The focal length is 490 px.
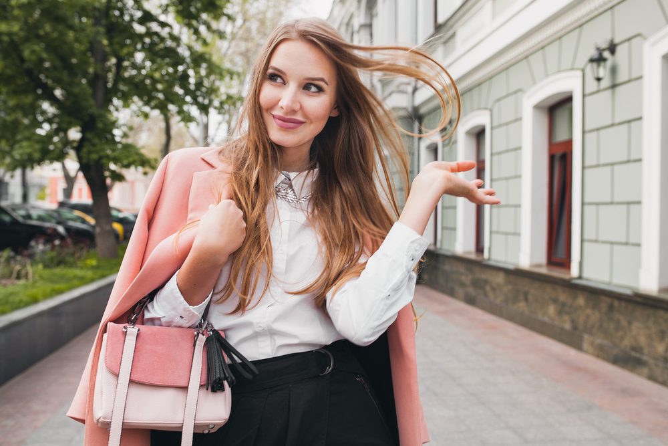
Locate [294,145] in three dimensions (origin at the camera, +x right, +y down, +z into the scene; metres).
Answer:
(-0.12, -0.24, 1.51)

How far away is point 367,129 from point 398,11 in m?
11.5

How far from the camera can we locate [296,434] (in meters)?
1.31

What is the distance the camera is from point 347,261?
4.81 feet

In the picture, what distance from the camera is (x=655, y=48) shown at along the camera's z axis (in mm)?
4609

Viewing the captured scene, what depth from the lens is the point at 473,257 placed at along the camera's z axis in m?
8.70

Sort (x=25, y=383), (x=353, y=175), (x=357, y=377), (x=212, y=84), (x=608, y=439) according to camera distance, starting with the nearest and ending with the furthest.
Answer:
(x=357, y=377)
(x=353, y=175)
(x=608, y=439)
(x=25, y=383)
(x=212, y=84)

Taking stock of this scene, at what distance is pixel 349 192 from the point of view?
65.5 inches

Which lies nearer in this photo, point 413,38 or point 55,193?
point 413,38

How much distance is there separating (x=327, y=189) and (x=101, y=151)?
28.9 feet

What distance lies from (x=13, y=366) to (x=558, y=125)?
7.02 m

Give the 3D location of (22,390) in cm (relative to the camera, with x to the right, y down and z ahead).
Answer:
(-280, 150, 438)

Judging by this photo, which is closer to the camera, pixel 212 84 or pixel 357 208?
pixel 357 208

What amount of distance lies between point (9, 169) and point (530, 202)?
9565 mm

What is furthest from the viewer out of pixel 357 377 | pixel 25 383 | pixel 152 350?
pixel 25 383

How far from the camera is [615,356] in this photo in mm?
5070

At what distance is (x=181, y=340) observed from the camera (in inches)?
49.4

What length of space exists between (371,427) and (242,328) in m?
0.47

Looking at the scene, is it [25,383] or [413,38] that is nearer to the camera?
[25,383]

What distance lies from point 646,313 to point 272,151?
4536mm

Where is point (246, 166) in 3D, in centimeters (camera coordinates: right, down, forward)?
(-27, -17, 150)

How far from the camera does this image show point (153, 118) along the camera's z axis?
95.7 feet

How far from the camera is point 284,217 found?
5.00ft
